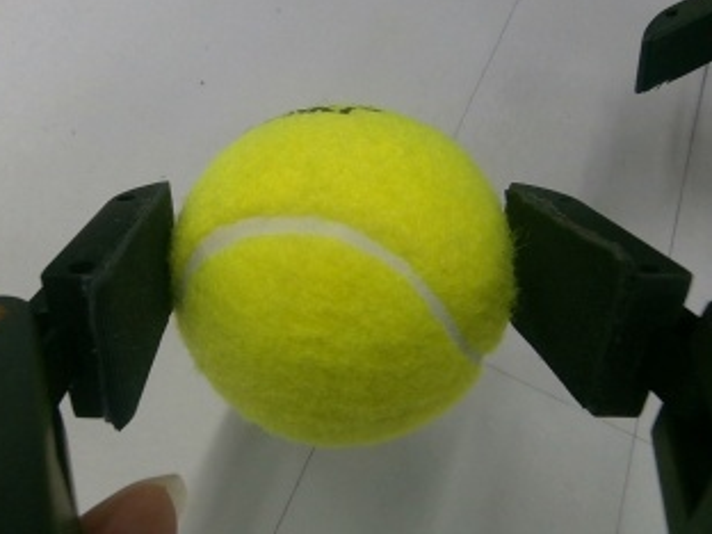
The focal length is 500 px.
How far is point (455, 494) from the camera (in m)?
0.15
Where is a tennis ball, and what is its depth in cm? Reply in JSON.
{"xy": [343, 274], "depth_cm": 6.3}
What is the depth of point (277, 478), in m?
0.15
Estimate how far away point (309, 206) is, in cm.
6.4
